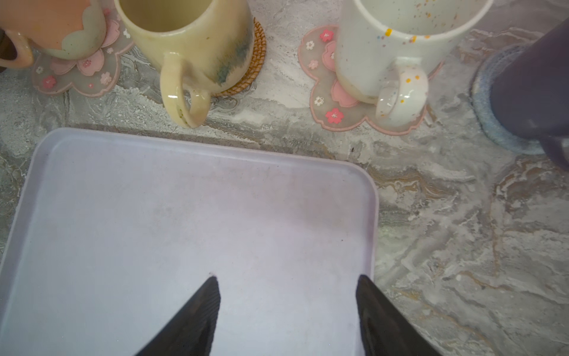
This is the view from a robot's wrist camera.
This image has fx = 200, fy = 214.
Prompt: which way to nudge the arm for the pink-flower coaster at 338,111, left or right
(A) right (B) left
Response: A

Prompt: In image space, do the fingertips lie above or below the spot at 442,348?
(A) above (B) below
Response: A

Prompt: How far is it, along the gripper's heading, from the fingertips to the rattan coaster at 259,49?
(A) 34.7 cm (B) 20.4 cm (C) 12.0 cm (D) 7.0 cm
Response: B

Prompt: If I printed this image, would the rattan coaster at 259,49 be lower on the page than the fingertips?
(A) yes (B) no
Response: B

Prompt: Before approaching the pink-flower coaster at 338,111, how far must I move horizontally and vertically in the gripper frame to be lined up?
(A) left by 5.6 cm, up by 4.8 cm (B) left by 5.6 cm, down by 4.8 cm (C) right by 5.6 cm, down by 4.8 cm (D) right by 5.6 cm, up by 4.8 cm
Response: D

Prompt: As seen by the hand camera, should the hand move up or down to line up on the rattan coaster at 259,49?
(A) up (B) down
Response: A

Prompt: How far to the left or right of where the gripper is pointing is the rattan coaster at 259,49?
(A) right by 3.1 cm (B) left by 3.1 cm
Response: B

